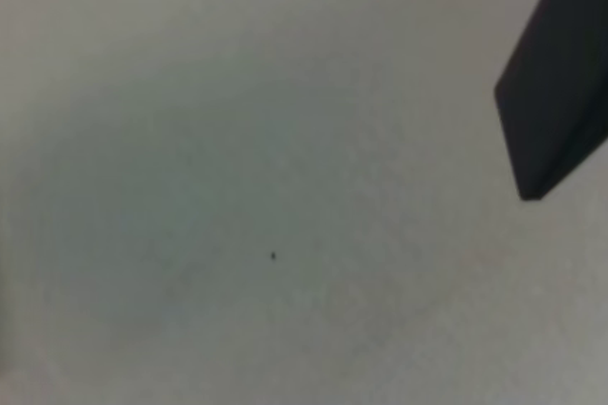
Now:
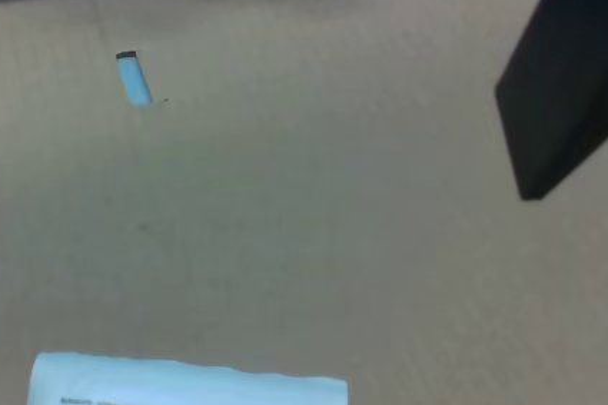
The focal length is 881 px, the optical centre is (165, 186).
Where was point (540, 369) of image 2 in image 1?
[111, 6]
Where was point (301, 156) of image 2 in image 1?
out of view
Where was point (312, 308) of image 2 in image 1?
out of view
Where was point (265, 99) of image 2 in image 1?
out of view
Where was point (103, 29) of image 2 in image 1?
out of view
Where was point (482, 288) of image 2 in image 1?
out of view
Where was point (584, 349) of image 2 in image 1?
out of view
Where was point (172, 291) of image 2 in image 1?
out of view
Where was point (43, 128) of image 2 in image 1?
out of view
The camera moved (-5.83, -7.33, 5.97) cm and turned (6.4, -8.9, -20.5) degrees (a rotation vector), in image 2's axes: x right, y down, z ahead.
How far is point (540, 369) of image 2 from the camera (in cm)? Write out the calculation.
Match in image 1: (111, 6)
Lens distortion: small
With the camera's turn undone = (111, 6) rotated by (-6.4, 8.9, 20.5) degrees = (294, 121)
Parallax in y = 121 − 369 = -248 px
Pixels from centre = 121 − 186 = -65 px
Depth = (focal length × move down − pixels from centre × move ahead) ÷ parallax = (881 × (-7.33) − (-65) × 5.97) ÷ (-248) = (-6457.73 − (-388.05)) ÷ (-248) = -6069.68 ÷ (-248) = 24.5 cm
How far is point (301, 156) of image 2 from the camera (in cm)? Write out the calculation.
Match in image 1: out of view, so can't triangulate
Depth ≈ 29.5 cm
